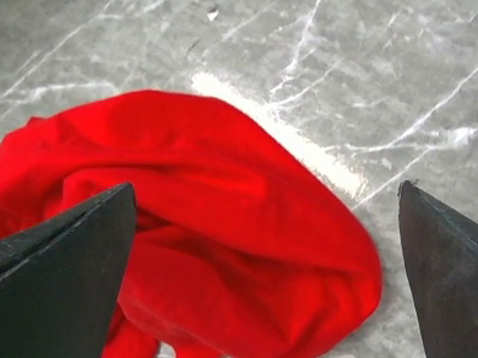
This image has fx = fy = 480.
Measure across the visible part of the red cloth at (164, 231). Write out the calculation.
Real span ~ 26.4 cm
Edges: (26, 126), (324, 352)
Apparent span = sqrt((324 - 26)**2 + (352 - 126)**2) = 374 px
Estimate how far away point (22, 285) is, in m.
0.087
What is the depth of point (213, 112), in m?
0.373
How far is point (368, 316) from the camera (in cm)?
30.9
